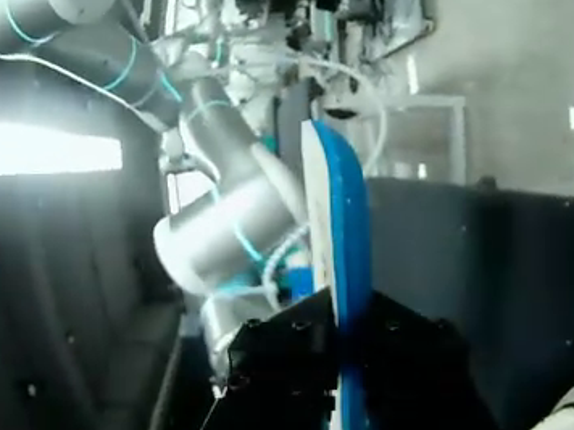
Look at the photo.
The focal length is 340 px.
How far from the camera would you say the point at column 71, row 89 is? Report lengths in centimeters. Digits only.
312.6
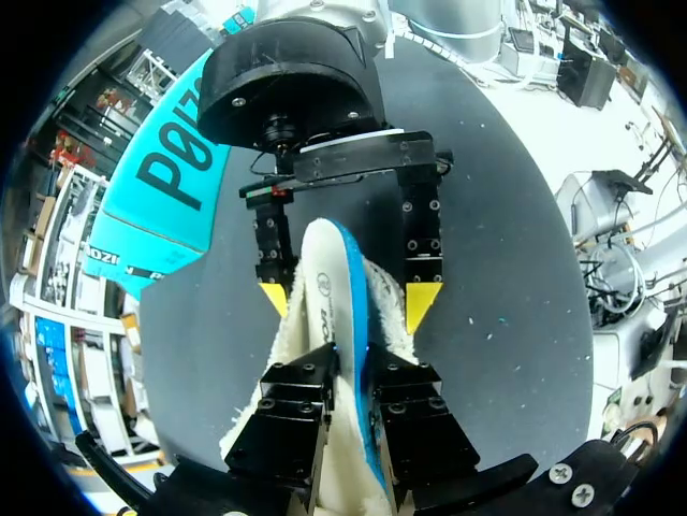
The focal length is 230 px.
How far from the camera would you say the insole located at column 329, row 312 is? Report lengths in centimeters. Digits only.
11.0
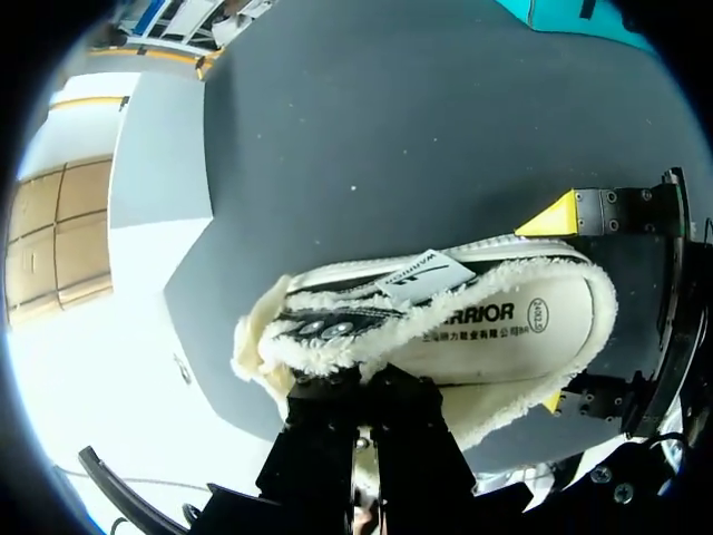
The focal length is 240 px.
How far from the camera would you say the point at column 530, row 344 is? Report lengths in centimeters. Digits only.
9.4
